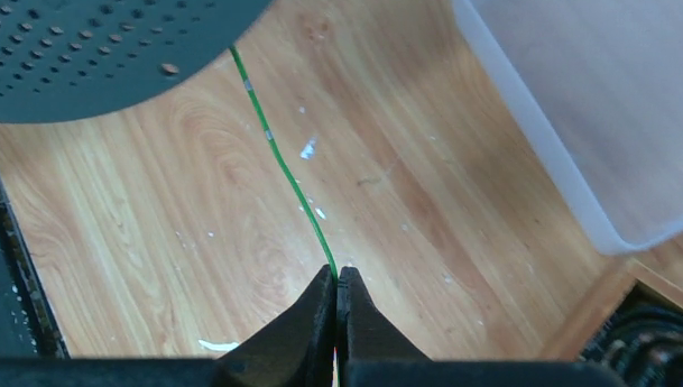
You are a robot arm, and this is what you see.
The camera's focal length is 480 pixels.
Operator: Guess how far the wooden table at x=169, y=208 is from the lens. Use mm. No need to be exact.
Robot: 342 mm
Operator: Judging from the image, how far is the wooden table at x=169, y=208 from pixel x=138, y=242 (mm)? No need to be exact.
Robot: 34 mm
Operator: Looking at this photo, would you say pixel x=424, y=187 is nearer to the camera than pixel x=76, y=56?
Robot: no
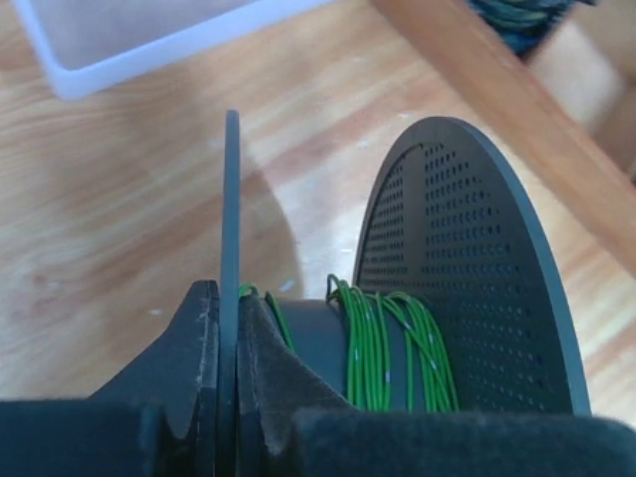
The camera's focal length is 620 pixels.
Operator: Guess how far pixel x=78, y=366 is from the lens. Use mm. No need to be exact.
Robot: 286 mm
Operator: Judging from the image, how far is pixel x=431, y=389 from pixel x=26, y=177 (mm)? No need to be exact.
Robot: 210 mm
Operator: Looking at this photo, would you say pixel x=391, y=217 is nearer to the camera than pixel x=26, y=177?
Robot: yes
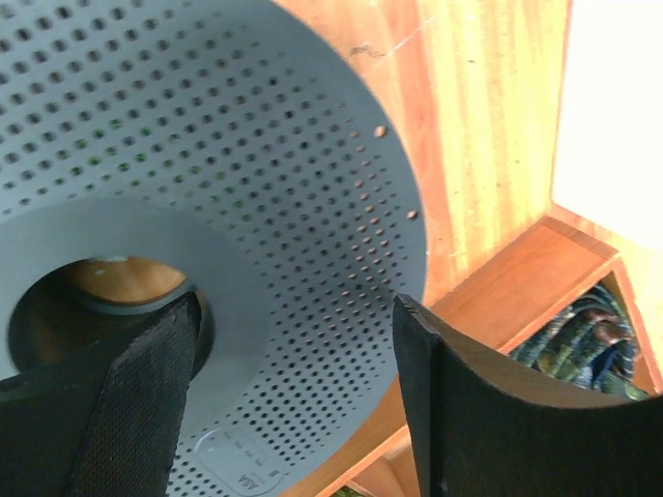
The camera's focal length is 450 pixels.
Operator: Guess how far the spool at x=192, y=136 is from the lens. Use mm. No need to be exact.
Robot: 106 mm
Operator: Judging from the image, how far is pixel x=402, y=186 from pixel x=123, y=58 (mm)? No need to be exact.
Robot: 80 mm
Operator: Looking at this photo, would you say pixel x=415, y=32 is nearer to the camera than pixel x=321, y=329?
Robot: no
